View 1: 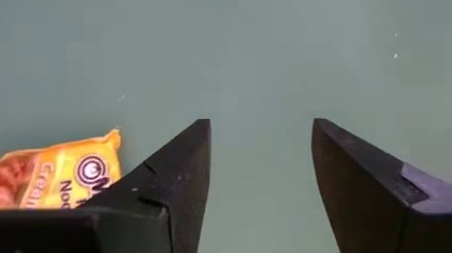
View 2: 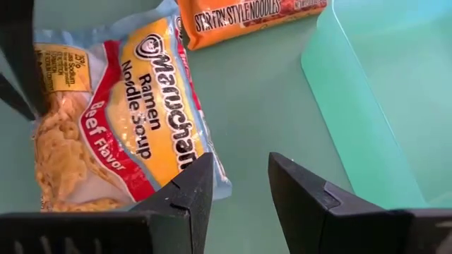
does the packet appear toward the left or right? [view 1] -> Left.
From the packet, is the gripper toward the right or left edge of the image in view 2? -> Right.
